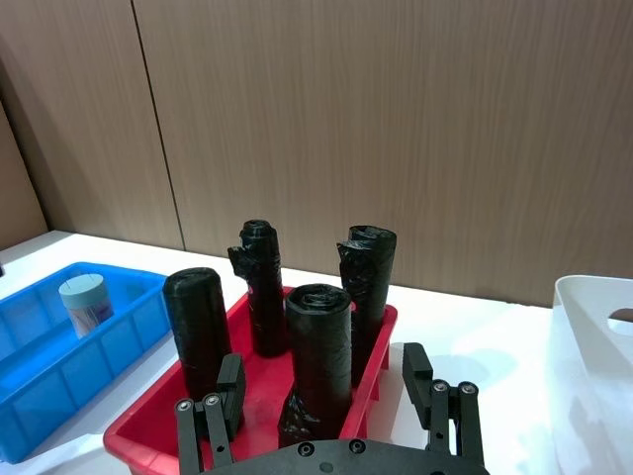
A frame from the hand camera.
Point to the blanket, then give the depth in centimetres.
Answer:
I can't tell, because I don't see any blanket.
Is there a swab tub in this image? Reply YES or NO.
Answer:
YES
